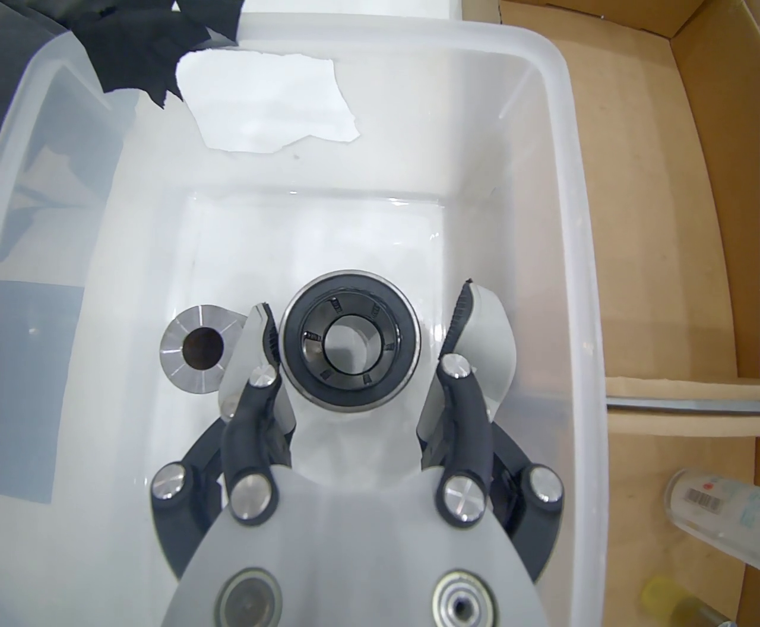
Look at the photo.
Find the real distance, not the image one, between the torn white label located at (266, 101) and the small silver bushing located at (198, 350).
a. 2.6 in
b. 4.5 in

b.

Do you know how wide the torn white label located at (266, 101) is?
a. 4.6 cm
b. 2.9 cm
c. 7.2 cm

c.

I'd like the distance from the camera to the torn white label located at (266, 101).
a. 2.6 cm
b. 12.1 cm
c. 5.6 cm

b.

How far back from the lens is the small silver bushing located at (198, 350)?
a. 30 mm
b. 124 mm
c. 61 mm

b.

